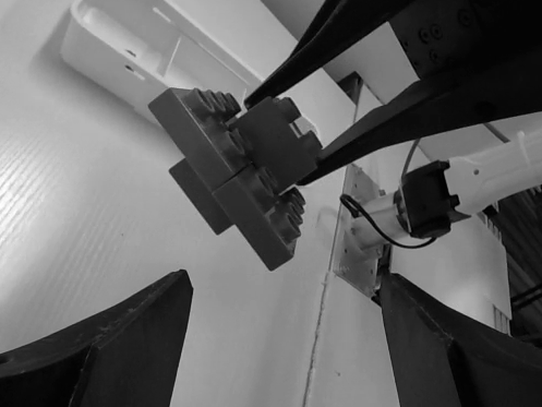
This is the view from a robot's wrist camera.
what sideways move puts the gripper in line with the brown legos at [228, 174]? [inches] left: 0.6 inches
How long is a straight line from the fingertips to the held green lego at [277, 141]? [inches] 2.0 inches
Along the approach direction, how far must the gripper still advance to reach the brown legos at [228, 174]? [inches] 0.6 inches
